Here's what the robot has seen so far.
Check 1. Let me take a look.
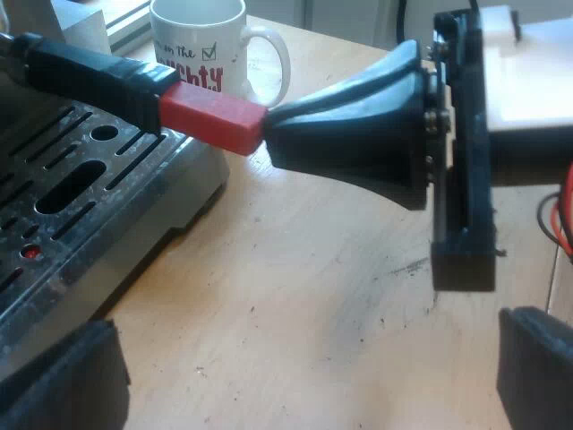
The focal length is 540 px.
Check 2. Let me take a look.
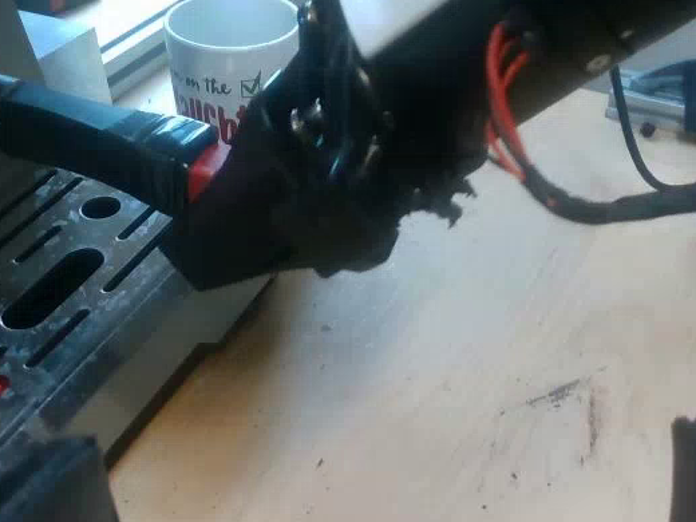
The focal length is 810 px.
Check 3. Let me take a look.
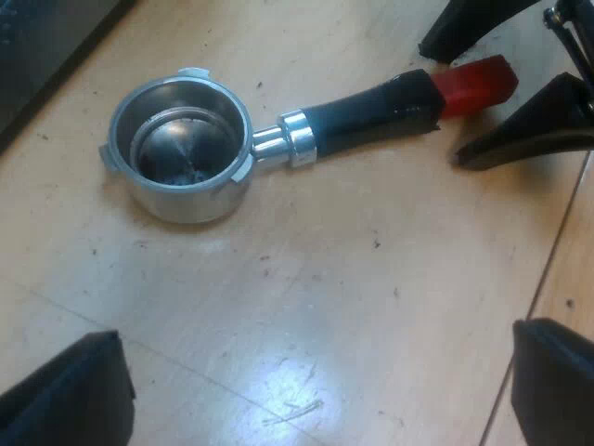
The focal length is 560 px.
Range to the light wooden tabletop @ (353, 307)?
26.2 cm
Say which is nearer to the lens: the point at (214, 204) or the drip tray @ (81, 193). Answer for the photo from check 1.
the drip tray @ (81, 193)
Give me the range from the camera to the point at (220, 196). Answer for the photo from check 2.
25.0 cm
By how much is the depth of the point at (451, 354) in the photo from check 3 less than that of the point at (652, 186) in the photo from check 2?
25.9 cm
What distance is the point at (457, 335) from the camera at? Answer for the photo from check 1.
34.8 cm
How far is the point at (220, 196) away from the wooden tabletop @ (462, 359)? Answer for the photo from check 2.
19.3 cm
